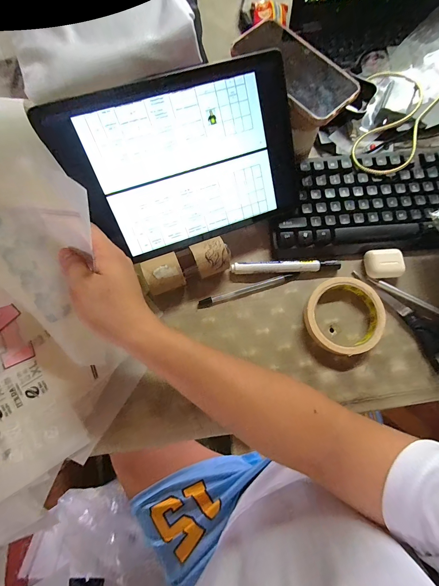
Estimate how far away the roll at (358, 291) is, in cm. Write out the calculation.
Opposite edges: (303, 317), (386, 317)
Actual size across the view ≈ 10.4 cm
Size in pixels = 386 - 303 = 83 px
Focal length ≈ 280 px
Distance from the camera = focal length * actual size / size in pixels = 280 * 10.4 / 83 = 35.1 cm
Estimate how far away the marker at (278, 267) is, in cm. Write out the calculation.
Opposite edges: (230, 268), (340, 266)
Actual size across the view ≈ 14.4 cm
Size in pixels = sqrt((340 - 230)^2 + (268 - 266)^2) = 110 px
Distance from the camera = focal length * actual size / size in pixels = 280 * 14.4 / 110 = 36.7 cm
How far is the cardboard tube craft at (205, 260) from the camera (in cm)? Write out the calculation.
Opposite edges: (142, 280), (230, 251)
Actual size across the view ≈ 11.4 cm
Size in pixels = sqrt((230 - 142)^2 + (280 - 251)^2) = 93 px
Distance from the camera = focal length * actual size / size in pixels = 280 * 11.4 / 93 = 34.3 cm
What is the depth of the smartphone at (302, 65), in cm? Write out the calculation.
Opposite edges: (257, 24), (335, 117)
Actual size across the view ≈ 13.7 cm
Size in pixels = sqrt((335 - 257)^2 + (117 - 24)^2) = 121 px
Distance from the camera = focal length * actual size / size in pixels = 280 * 13.7 / 121 = 31.7 cm
